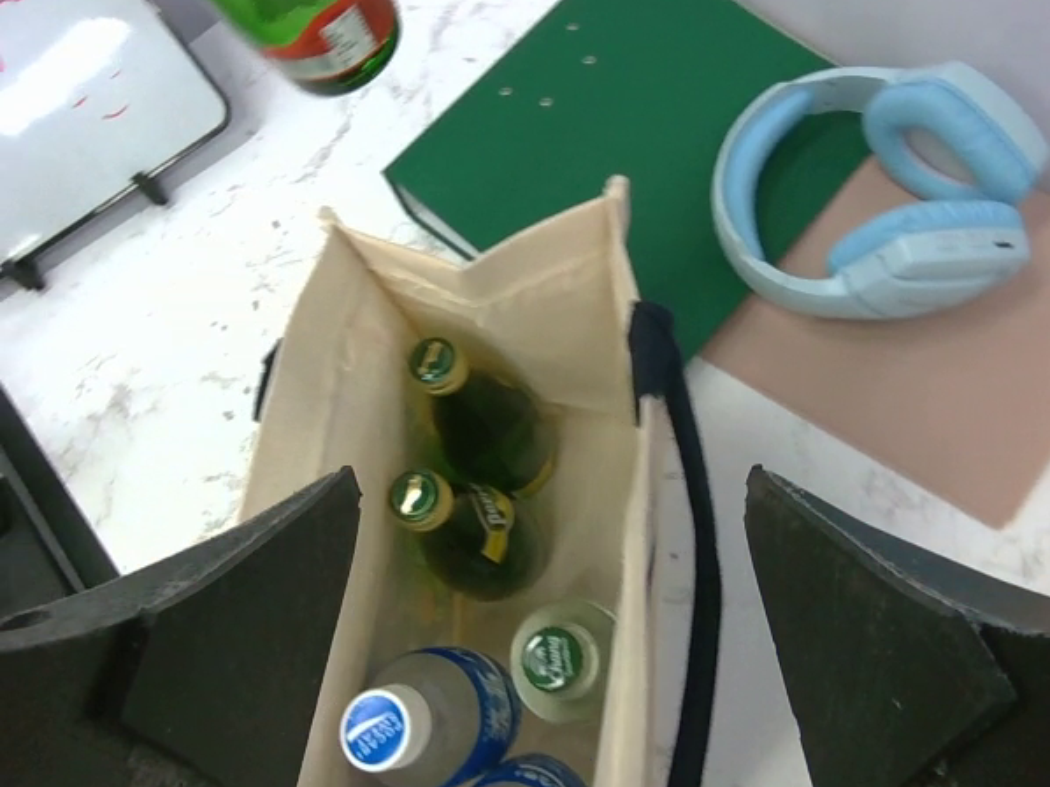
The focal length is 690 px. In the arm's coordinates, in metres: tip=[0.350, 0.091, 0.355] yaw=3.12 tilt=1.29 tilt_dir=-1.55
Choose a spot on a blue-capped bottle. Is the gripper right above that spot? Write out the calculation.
Blue-capped bottle: at (434, 724)
Where the gripper would land: (615, 614)
Gap right in the image ~ -0.074 m
Gap up in the image ~ -0.051 m
Image right, in the arm's axes = (cos(yaw), sin(yaw)) = (cos(3.12), sin(3.12)) = (-1.000, 0.022)
Image up, in the arm's axes = (-sin(yaw), cos(yaw)) = (-0.022, -1.000)
Move = gap right * image right + gap up * image up = -0.074 * (-1.000, 0.022) + (-0.051) * (-0.022, -1.000) = (0.075, 0.049) m
Target = tip + move = (0.350, 0.091) + (0.075, 0.049) = (0.425, 0.140) m
Distance to move = sqrt(0.075**2 + 0.049**2) = 0.090 m
Lined up (within 0.02 m)? 0.090 >= 0.02, so no
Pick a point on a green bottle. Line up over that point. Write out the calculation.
Green bottle: at (497, 440)
Where the gripper would land: (615, 614)
Gap right in the image ~ -0.066 m
Gap up in the image ~ 0.102 m
Image right, in the arm's axes = (cos(yaw), sin(yaw)) = (cos(3.12), sin(3.12)) = (-1.000, 0.022)
Image up, in the arm's axes = (-sin(yaw), cos(yaw)) = (-0.022, -1.000)
Move = gap right * image right + gap up * image up = -0.066 * (-1.000, 0.022) + 0.102 * (-0.022, -1.000) = (0.064, -0.103) m
Target = tip + move = (0.350, 0.091) + (0.064, -0.103) = (0.414, -0.012) m
Distance to move = sqrt(0.064**2 + (-0.103)**2) = 0.121 m
Lined up before moving (within 0.02 m)? 0.121 >= 0.02, so no
